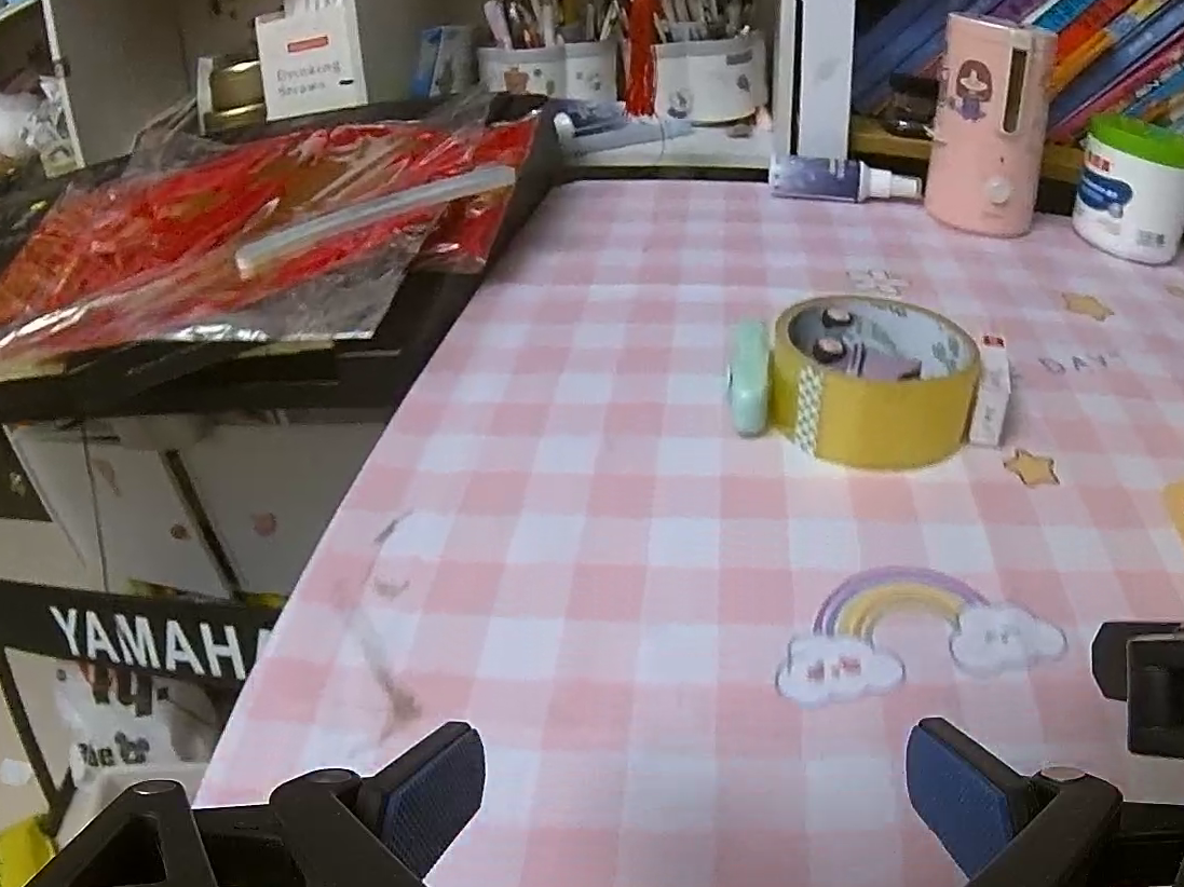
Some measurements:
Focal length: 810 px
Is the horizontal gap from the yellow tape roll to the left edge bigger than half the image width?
yes

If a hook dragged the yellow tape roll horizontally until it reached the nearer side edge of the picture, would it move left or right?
right

